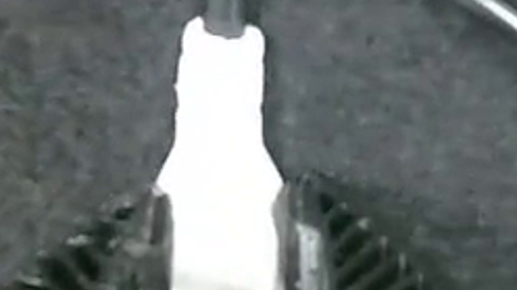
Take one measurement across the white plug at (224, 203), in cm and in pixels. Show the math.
True size ≈ 1.5 cm
Edges: (170, 206), (279, 202)
Apparent size = √((279 - 170)² + (206 - 202)²) = 109 px
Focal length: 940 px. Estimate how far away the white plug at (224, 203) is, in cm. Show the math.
Distance from the camera = focal length · true size / apparent size = 940 · 1.5 / 109 = 12.9 cm
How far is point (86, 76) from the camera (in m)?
0.121
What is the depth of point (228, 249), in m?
0.126
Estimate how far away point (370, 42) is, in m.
0.112
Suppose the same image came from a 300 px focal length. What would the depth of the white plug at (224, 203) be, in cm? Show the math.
Distance from the camera = focal length · true size / apparent size = 300 · 1.5 / 109 = 4.1 cm
